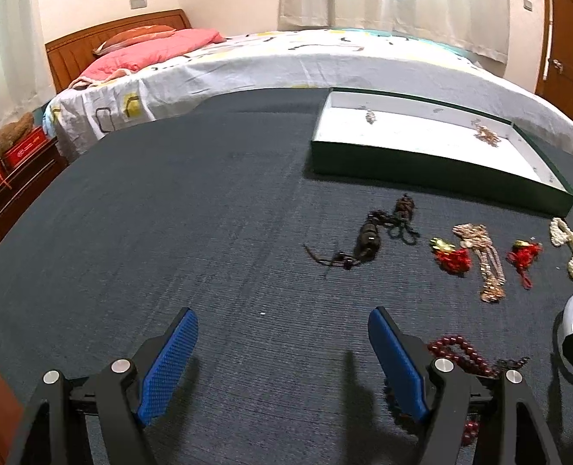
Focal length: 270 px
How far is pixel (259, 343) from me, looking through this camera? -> 14cm
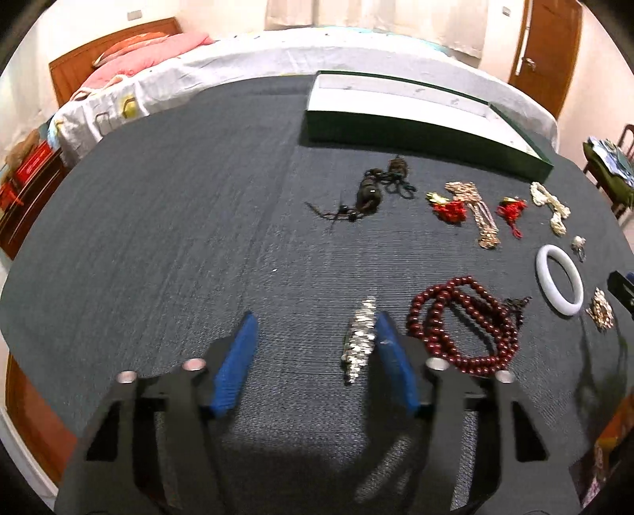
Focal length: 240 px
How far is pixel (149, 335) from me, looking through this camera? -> 11cm
